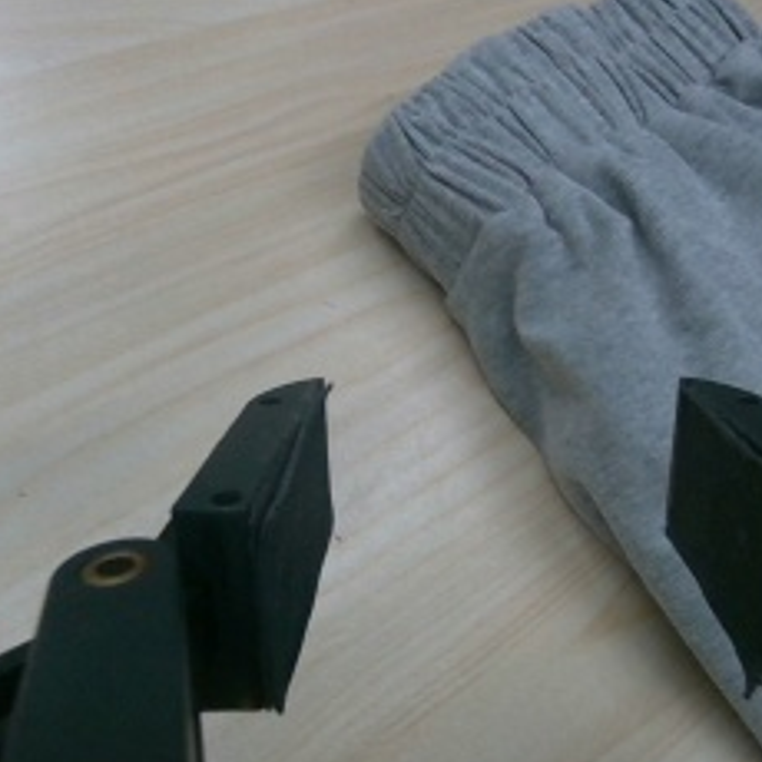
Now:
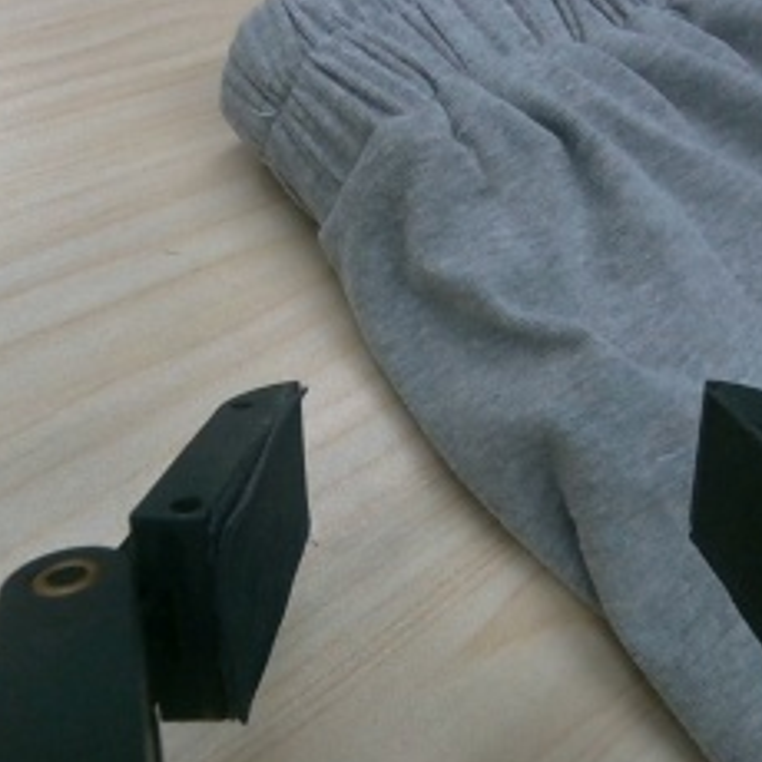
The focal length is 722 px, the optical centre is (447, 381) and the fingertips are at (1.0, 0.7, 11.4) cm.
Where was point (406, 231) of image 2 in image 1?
[514, 303]
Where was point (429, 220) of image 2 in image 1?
[527, 294]
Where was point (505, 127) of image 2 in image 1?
[586, 211]
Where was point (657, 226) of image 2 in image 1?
[714, 281]
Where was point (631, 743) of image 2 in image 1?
[691, 740]
